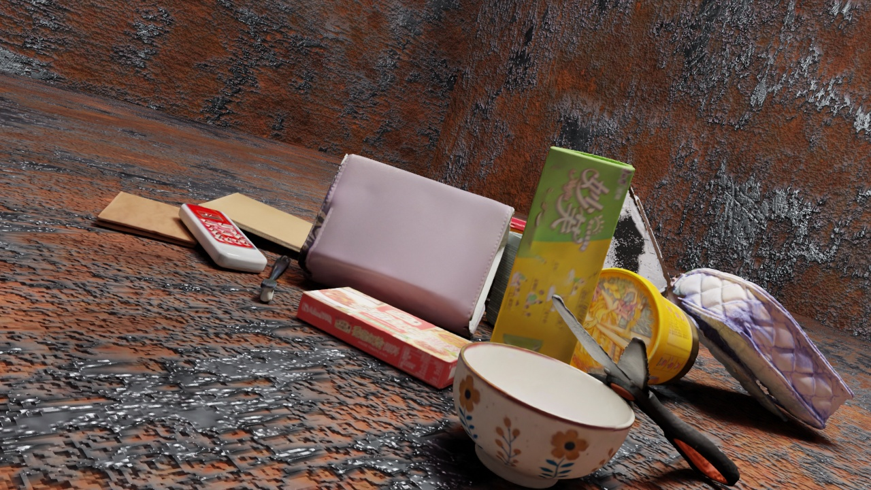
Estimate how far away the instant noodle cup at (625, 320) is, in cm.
65.3
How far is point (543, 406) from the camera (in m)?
0.366
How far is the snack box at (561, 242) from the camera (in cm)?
56.5
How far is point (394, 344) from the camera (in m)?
0.534
